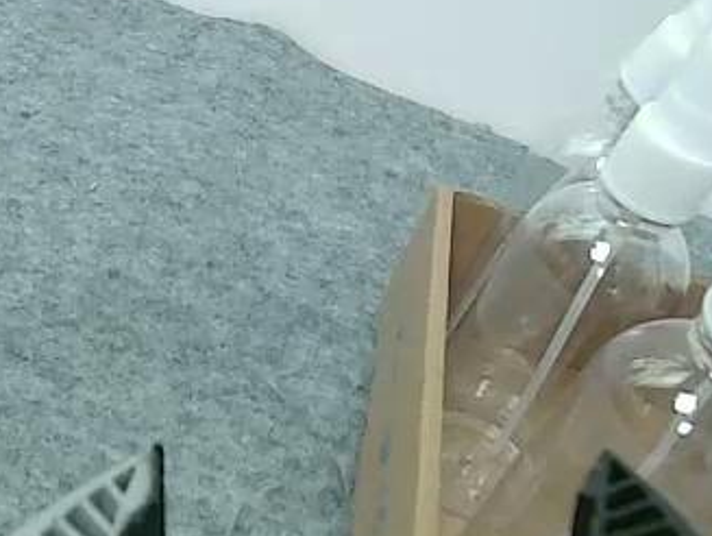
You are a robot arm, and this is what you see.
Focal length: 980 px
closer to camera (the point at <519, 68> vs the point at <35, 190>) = point at <35, 190>
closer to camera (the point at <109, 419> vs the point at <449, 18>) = point at <109, 419>
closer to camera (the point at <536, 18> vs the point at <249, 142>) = point at <249, 142>
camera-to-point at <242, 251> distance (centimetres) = 29.5
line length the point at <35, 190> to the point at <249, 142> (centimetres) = 7.9
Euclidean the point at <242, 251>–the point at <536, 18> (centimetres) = 22.3
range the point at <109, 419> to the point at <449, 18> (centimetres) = 29.2
